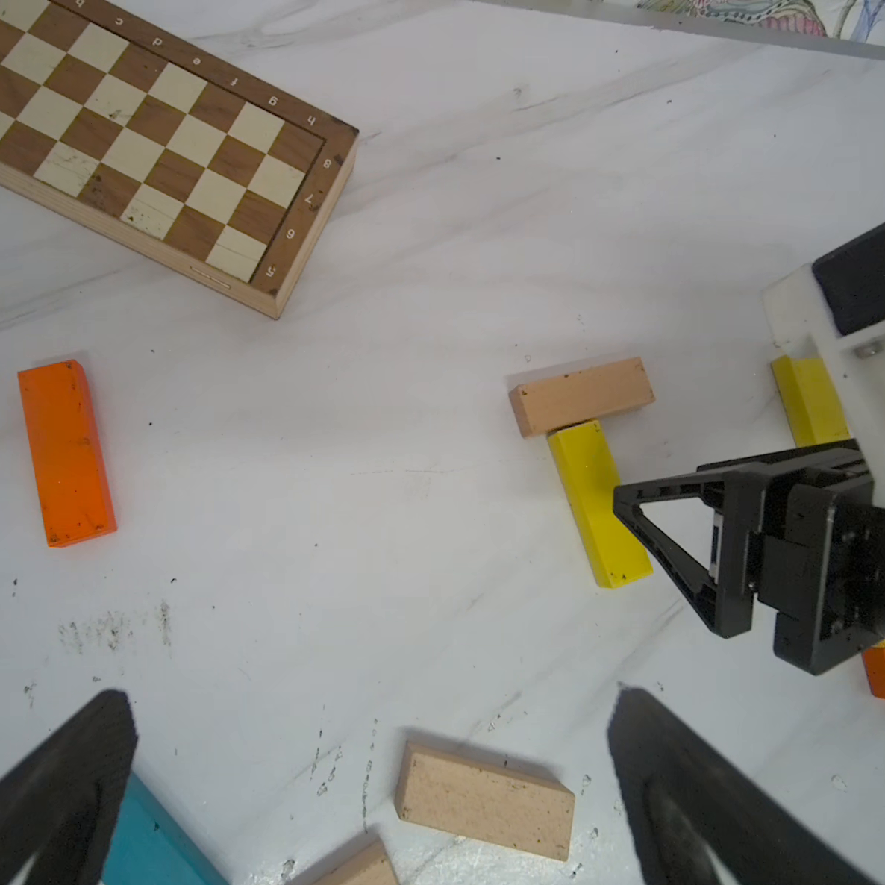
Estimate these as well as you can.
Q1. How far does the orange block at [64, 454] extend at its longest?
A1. About 90 millimetres.

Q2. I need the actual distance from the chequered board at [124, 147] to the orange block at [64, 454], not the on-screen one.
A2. Best guess: 165 millimetres.

